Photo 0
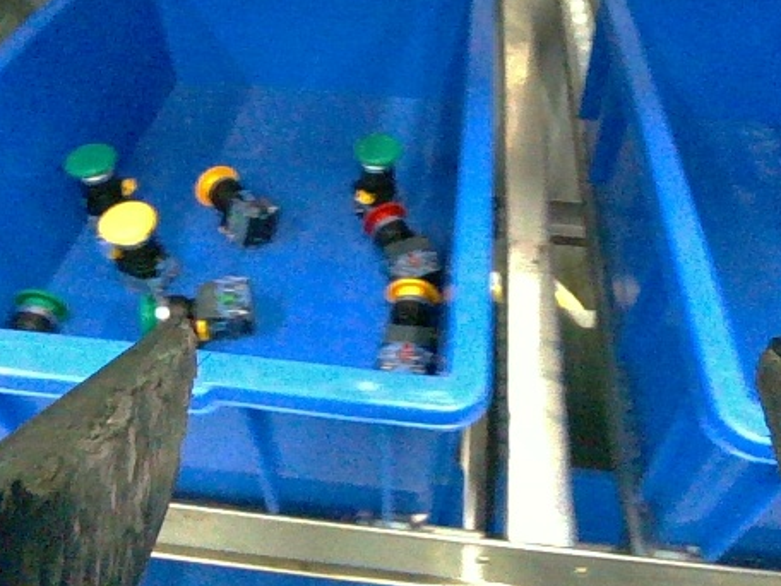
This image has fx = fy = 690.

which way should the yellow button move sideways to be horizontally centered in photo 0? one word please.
right
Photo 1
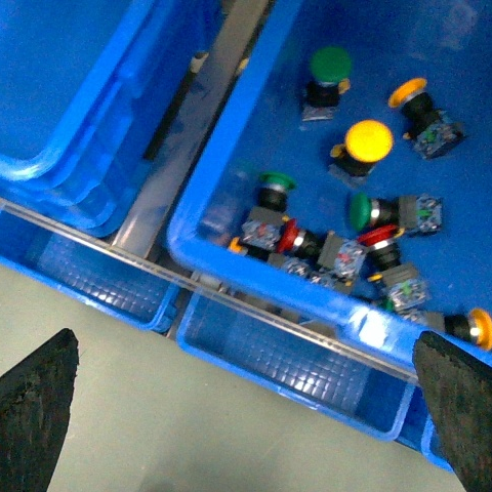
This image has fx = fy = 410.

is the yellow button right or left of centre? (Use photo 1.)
right
